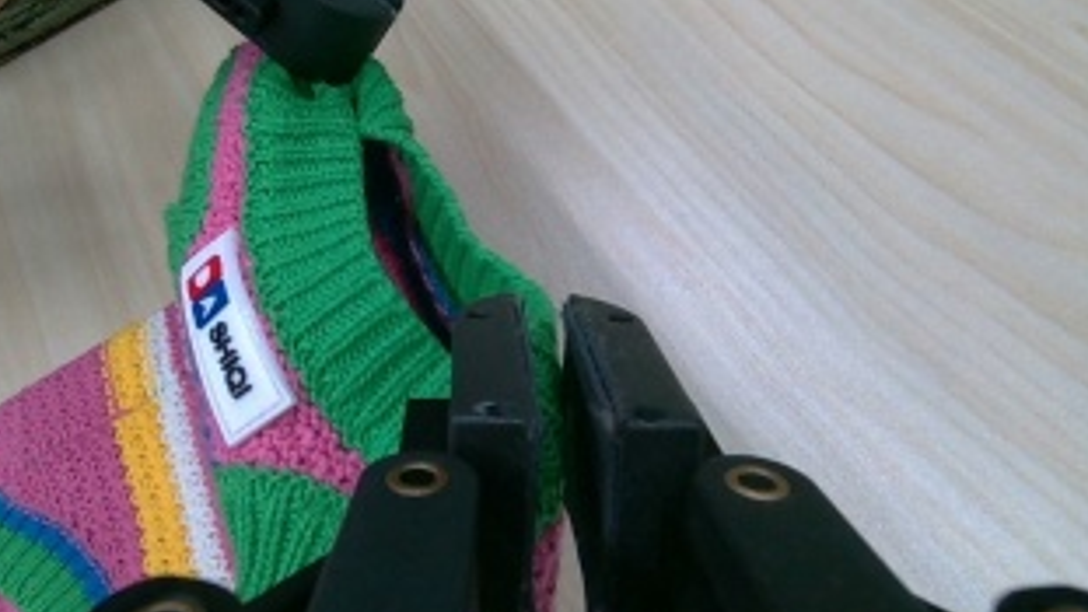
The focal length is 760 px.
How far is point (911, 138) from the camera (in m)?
0.21
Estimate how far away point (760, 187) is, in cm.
21.7
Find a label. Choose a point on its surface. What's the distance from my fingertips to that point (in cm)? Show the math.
Where the fingertips would meet: at (524, 344), depth: about 11.2 cm
Label: at (246, 386), depth: about 12.7 cm
Ahead = object depth - fingertip depth = 12.7 - 11.2 = 1.5 cm
Right of the fingertips: about -4.5 cm
Down from the fingertips: about 0.8 cm
Straight-line distance = sqrt(ahead^2 + right^2 + down^2) = sqrt(1.5^2 + (-4.5)^2 + 0.8^2) = 4.8 cm
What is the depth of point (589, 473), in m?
0.08
